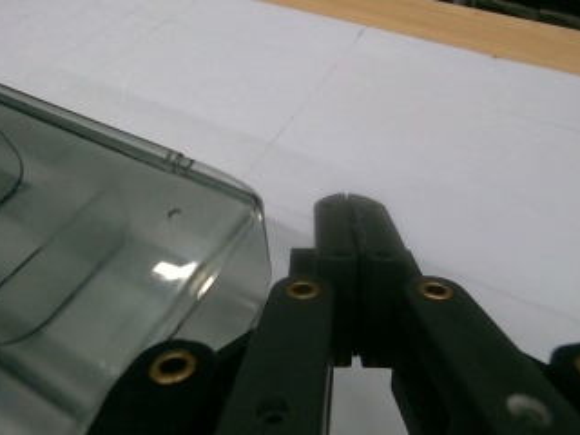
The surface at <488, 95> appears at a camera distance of 19.8 centimetres.
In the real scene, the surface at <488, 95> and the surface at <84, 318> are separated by 20.6 centimetres, point to point.
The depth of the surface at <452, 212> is 15.5 centimetres.
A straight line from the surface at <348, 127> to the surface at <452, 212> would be 6.4 centimetres long.
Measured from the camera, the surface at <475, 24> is 26.9 centimetres away.
